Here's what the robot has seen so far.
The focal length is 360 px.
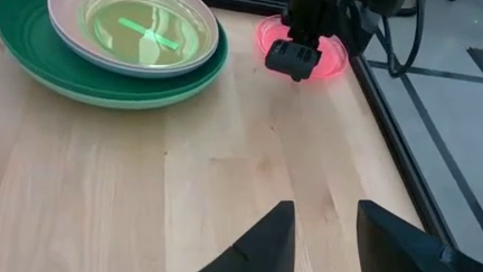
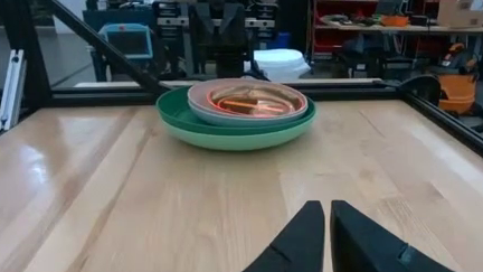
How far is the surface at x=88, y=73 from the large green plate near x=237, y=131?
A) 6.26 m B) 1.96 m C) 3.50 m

C)

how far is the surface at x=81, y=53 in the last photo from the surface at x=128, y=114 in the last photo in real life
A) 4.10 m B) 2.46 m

A)

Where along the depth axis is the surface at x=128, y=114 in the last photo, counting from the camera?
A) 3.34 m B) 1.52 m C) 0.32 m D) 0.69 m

D)

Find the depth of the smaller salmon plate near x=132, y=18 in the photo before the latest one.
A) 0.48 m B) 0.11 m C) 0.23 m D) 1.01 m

A)

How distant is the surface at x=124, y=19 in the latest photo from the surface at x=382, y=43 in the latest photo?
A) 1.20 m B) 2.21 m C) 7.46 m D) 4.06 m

B)

